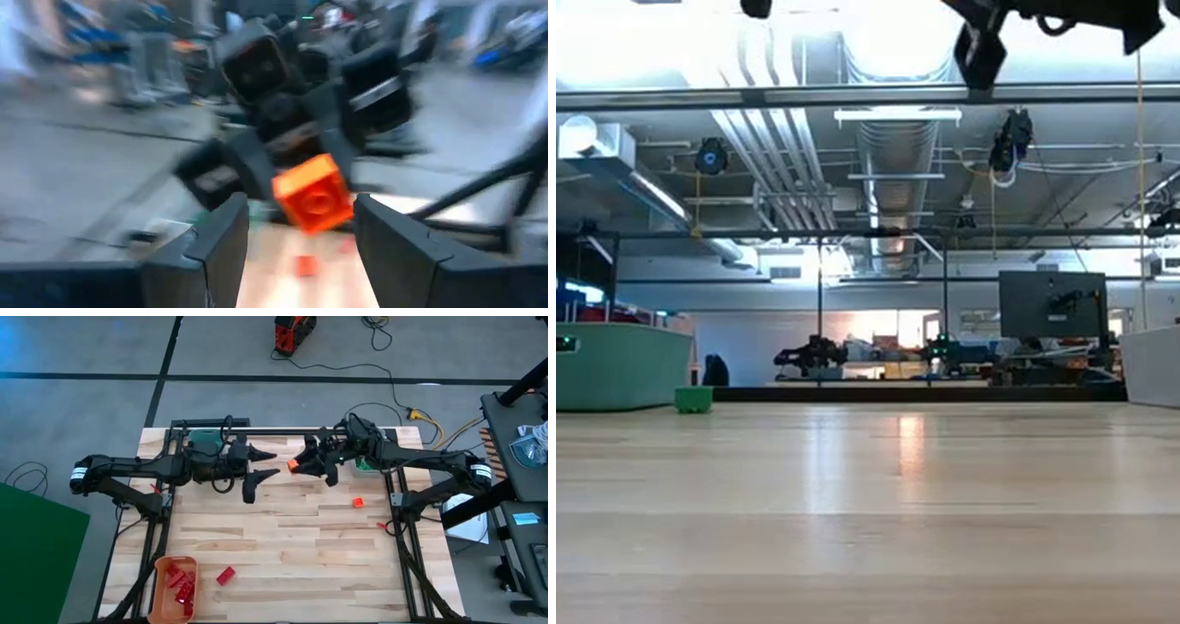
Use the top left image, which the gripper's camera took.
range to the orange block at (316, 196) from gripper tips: 1 inch
